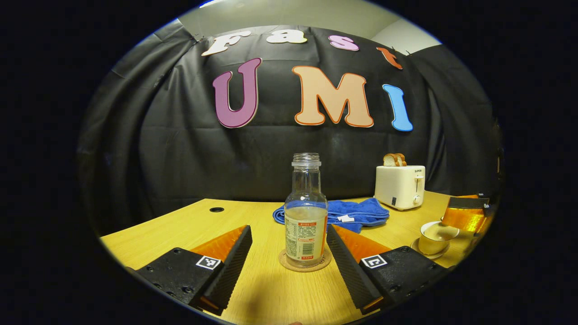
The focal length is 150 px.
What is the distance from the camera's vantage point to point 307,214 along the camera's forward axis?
15.7cm

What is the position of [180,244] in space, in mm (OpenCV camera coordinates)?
(-220, 181, 189)

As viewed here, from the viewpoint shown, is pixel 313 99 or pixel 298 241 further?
pixel 313 99

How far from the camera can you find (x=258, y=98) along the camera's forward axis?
0.53m

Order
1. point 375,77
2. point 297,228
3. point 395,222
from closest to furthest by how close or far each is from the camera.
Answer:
point 297,228, point 395,222, point 375,77

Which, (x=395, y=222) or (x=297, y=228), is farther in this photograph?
(x=395, y=222)

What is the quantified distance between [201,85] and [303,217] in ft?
2.62

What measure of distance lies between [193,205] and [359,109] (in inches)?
32.39

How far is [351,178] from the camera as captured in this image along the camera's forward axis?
543 mm

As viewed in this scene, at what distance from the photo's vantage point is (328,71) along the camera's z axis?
514 millimetres

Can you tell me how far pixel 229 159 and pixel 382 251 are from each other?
58.6 centimetres

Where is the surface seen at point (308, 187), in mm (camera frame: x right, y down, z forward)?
(23, 29, 171)

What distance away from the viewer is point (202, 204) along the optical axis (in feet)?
1.64

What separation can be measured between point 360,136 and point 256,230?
528 mm

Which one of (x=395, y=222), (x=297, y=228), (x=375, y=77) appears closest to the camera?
(x=297, y=228)

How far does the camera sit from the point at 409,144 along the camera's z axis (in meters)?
0.49

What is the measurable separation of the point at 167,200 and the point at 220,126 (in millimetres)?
535

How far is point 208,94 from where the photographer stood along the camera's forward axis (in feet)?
1.75

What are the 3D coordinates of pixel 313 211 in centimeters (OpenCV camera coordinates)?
(2.9, 5.9, 15.8)

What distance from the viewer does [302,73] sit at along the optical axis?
1.694ft

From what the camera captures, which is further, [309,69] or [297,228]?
[309,69]

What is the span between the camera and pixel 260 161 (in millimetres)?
546

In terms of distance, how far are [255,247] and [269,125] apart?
46.7 cm
